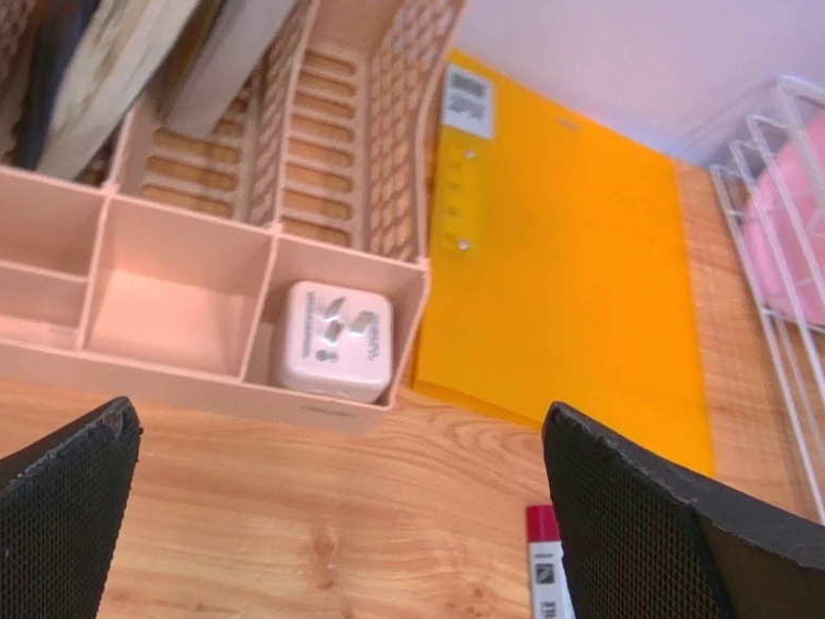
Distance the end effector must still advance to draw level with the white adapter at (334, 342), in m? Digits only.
0.142

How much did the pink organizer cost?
I can't tell what the pink organizer cost from this photo.

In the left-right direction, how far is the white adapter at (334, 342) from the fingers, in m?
left 0.004

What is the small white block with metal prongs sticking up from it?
A plug adapter

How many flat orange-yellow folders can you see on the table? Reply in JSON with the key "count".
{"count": 1}

